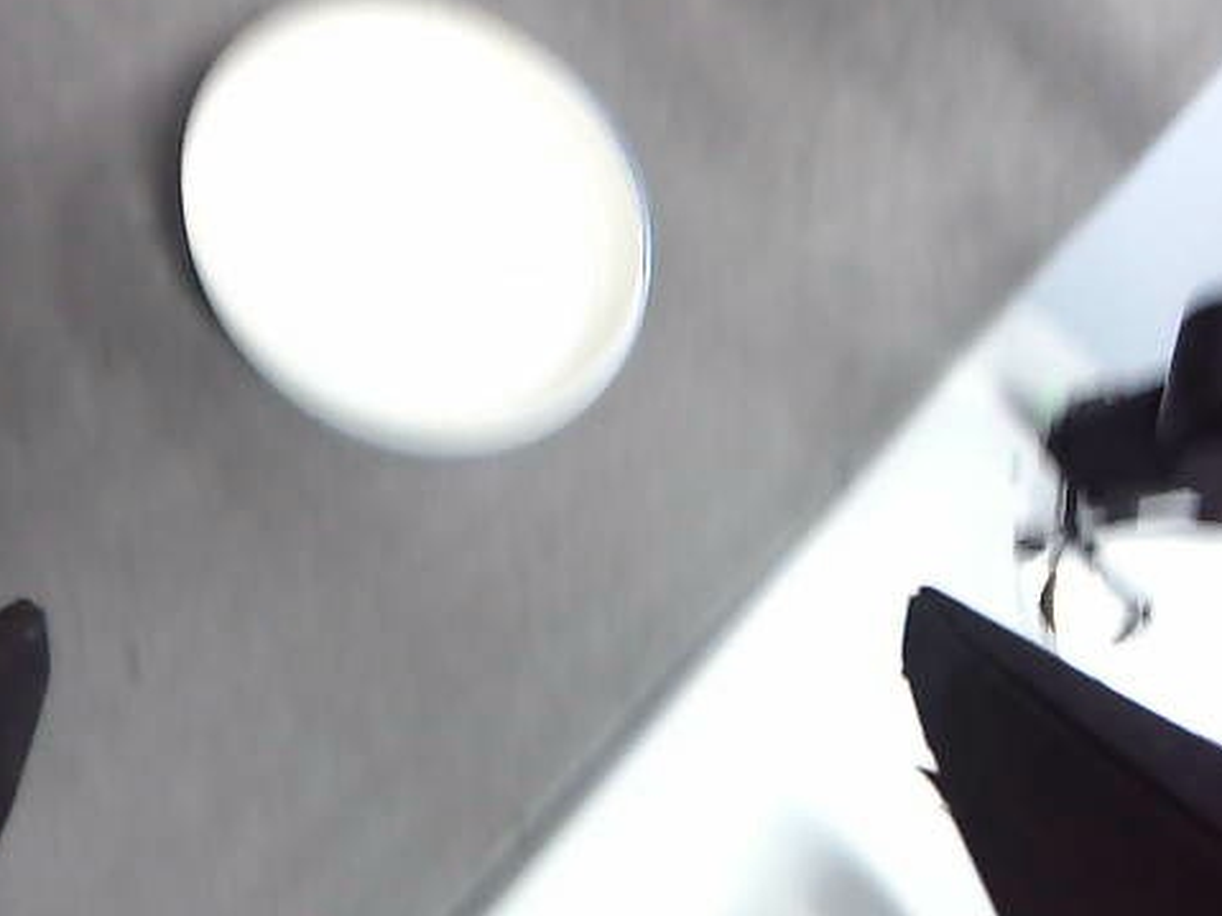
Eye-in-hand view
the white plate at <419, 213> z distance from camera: 507 millimetres
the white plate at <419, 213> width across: 207 millimetres
